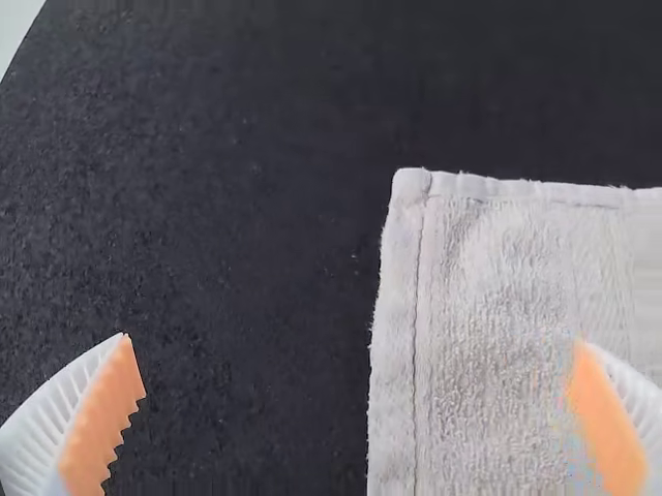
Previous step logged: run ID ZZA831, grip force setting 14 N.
what is distance of the point seen at (x=228, y=207) to the camera 209 mm
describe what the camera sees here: A whitish towel with stitched edges lies on a dark surface, with the gripper's white and orange fingers at the lower left and right.
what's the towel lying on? a dark, flat surface
Which one's nearer, the spot at pixel (x=192, y=68) or the towel seen at (x=507, y=331)? The towel seen at (x=507, y=331)
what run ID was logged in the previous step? The run ID logged was ZZA831.
Checking: how far is the spot at pixel (x=401, y=369) from the towel seen at (x=507, y=331)? 37 mm
